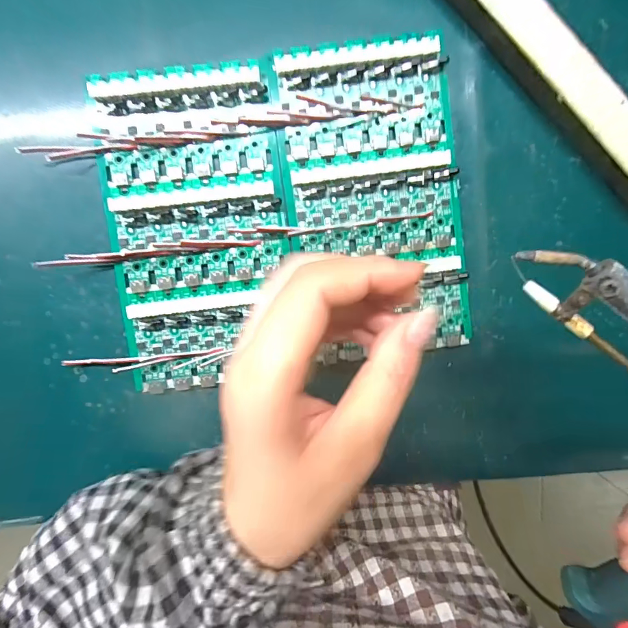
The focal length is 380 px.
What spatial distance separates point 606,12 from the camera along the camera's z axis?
0.234 m

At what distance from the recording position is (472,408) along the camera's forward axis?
10.09 inches

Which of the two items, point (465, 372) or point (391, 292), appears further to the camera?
point (465, 372)

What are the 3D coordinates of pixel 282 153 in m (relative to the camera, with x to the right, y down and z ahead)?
(-0.019, -0.097, 0.230)

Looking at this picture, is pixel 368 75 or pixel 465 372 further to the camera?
pixel 465 372

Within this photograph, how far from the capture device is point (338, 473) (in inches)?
5.38

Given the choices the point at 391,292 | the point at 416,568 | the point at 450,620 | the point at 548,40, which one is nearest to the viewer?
the point at 391,292

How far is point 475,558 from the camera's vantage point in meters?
0.268

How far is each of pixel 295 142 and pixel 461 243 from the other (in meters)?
0.120

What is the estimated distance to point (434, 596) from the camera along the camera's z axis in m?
0.201

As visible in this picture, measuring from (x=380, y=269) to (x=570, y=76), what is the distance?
0.608 ft

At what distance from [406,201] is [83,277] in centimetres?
20.3

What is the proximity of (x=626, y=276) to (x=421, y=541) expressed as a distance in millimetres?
221

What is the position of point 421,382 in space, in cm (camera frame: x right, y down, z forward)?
(7.2, 4.5, 25.4)

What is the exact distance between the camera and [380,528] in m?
0.281

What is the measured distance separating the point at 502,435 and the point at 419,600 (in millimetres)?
114

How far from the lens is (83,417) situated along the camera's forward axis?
9.59 inches

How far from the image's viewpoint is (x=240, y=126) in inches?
8.87

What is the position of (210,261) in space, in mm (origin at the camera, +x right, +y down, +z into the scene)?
(-64, -32, 234)

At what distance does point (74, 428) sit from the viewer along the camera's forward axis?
0.248 meters

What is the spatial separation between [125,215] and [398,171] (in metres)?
0.165

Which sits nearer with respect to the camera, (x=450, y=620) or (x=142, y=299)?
(x=450, y=620)

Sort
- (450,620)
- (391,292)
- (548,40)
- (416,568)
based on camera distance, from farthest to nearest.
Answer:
(416,568) > (548,40) > (450,620) > (391,292)
